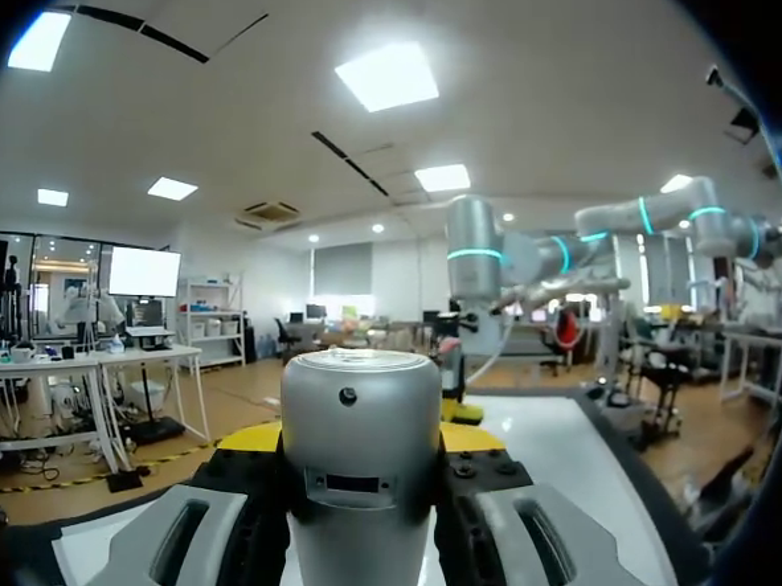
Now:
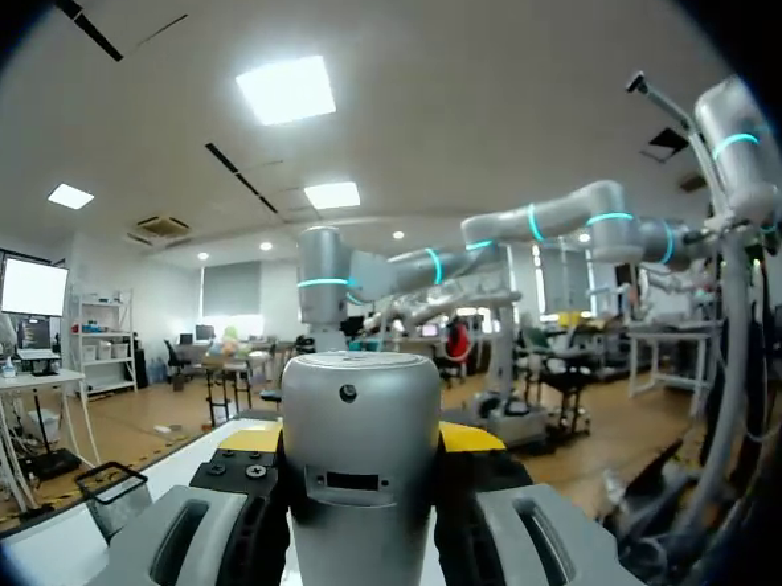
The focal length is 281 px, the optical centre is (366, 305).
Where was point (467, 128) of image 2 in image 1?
[567, 109]
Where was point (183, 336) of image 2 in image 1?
[293, 315]
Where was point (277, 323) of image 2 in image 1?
[389, 303]
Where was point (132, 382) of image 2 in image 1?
[241, 357]
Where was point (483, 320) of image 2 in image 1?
[590, 308]
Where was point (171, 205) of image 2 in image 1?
[279, 191]
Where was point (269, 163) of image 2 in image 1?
[378, 148]
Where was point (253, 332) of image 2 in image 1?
[365, 312]
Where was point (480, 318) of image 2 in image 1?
[588, 305]
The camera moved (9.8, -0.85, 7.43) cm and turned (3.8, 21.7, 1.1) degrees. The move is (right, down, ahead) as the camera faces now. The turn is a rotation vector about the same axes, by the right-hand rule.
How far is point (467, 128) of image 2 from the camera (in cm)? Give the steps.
In image 1: (567, 109)
Lens distortion: too large to triangulate
Depth by eye ≈ 202.8 cm
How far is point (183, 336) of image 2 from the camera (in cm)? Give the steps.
In image 1: (293, 315)
Lens distortion: too large to triangulate
Depth by eye ≈ 463.2 cm
